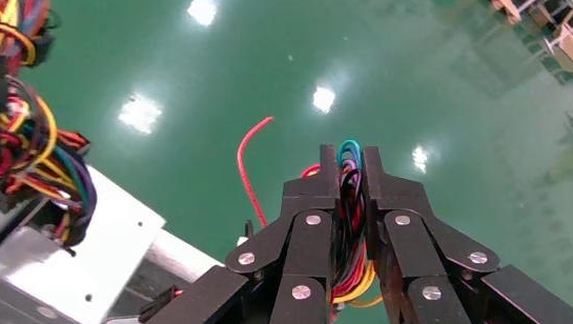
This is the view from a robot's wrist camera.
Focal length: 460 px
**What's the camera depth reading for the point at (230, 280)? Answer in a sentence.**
The distance from the camera to the point at (230, 280) is 0.09m.

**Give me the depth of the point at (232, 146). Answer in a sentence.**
The z-distance from the camera to the point at (232, 146) is 1.68m.

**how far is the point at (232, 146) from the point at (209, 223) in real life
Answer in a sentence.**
The 3D distance between the point at (209, 223) and the point at (232, 146) comes to 0.33m.

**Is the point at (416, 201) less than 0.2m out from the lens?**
Yep.

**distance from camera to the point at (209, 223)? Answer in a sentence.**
Relative to the camera, the point at (209, 223) sits at a depth of 1.48m.

